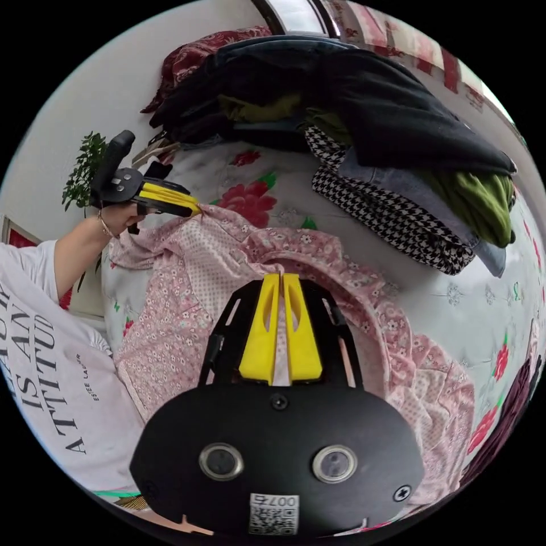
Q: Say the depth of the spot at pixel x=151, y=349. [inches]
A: 8.8
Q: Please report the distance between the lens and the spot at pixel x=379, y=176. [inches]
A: 3.7
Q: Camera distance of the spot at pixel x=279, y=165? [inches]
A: 10.1
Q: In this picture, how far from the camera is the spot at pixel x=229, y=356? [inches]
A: 2.6
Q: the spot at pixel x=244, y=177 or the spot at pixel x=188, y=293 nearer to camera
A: spot at pixel x=188, y=293
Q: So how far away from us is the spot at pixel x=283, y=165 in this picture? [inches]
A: 10.0
